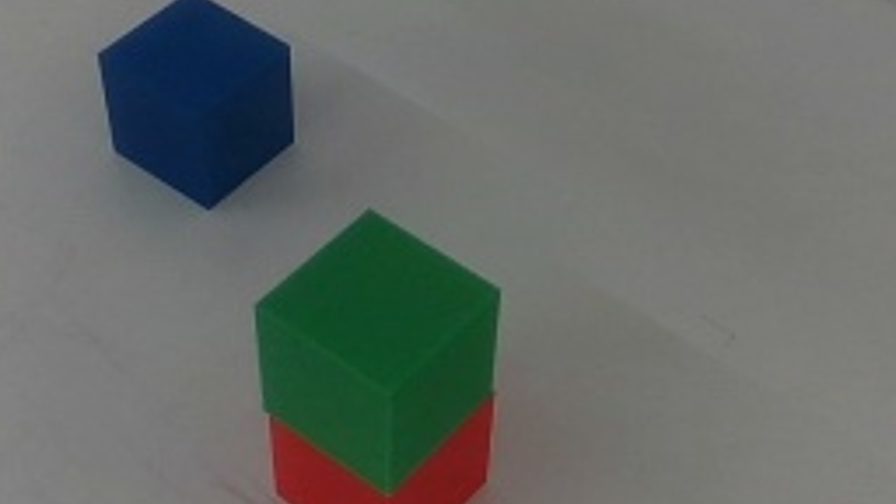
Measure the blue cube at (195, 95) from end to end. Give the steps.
Real size ≈ 7.4 cm
Endpoints: (114, 45), (281, 148)
Size in pixels = √((281 − 114)² + (148 − 45)²) = 196 px
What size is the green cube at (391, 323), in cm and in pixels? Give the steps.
Real size ≈ 6.9 cm
Endpoints: (310, 438), (442, 253)
Size in pixels = √((442 − 310)² + (438 − 253)²) = 227 px
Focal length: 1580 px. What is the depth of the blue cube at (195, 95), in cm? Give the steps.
Distance = focal length × real size ÷ size in pixels = 1580 × 7.4 ÷ 196 = 59.7 cm
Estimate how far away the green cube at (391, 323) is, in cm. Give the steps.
Distance = focal length × real size ÷ size in pixels = 1580 × 6.9 ÷ 227 = 48.0 cm
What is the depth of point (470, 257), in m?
0.599
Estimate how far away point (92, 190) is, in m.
0.608
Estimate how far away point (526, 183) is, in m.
0.628
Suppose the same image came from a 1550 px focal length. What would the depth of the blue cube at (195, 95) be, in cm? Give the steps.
Distance = focal length × real size ÷ size in pixels = 1550 × 7.4 ÷ 196 = 58.5 cm
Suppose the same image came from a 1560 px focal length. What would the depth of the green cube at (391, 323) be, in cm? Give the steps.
Distance = focal length × real size ÷ size in pixels = 1560 × 6.9 ÷ 227 = 47.4 cm
